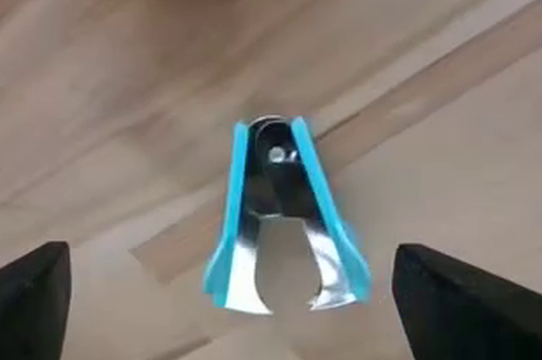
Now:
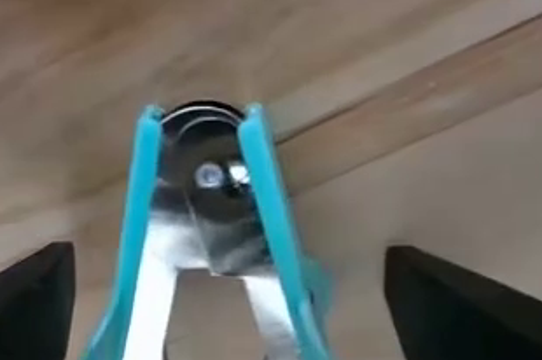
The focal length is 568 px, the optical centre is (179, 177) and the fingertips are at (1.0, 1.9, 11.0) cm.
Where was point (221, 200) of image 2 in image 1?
[284, 170]
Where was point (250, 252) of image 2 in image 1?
[307, 204]
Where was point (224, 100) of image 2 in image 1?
[283, 114]
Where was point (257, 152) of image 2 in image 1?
[305, 146]
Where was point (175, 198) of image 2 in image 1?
[258, 172]
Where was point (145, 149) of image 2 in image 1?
[240, 142]
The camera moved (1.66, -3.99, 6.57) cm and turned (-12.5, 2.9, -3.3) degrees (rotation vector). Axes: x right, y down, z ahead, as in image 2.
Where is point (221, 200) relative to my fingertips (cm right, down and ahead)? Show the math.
Same point in image 1: (284, 170)
Lens distortion: small
With the camera's turn undone = (284, 170) rotated by (12.5, -2.9, 3.3) degrees = (261, 50)
Parallax in y = 50 - 200 = -150 px
Pixels from centre = 50 - 177 = -127 px
Depth = (focal length * move down - pixels from centre * move ahead) / parallax = (568 * (-3.99) - (-127) * 6.57) / (-150) = (-2266.32 - (-834.39)) / (-150) = -1431.93 / (-150) = 9.5 cm
Right of the camera = (x - centre x) * depth / focal length = (221 - 179) * 9.5 / 568 = 0.7 cm
Down from the camera = (y - centre y) * depth / focal length = (200 - 177) * 9.5 / 568 = 0.4 cm
Offset = (right, down, depth) - fingertips = (0.7, 0.4, 9.5) - (1.0, 1.9, 11.0) = (-0.3, -1.5, -1.5) cm
Would closing now pinch that exact spot? no
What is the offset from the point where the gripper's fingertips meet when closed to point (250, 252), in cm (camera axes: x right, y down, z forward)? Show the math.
Same point in image 1: (307, 204)
Lens distortion: small
With the camera's turn undone = (307, 204) rotated by (12.5, -2.9, 3.3) degrees = (280, 86)
Parallax in y = 86 - 252 = -166 px
Pixels from centre = 86 - 177 = -91 px
Depth = (focal length * move down - pixels from centre * move ahead) / parallax = (568 * (-3.99) - (-91) * 6.57) / (-166) = (-2266.32 - (-597.87)) / (-166) = -1668.45 / (-166) = 10.1 cm
Right of the camera = (x - centre x) * depth / focal length = (250 - 179) * 10.1 / 568 = 1.3 cm
Down from the camera = (y - centre y) * depth / focal length = (252 - 177) * 10.1 / 568 = 1.3 cm
Offset = (right, down, depth) - fingertips = (1.3, 1.3, 10.1) - (1.0, 1.9, 11.0) = (0.3, -0.6, -0.9) cm
Would closing now pinch that exact spot? yes
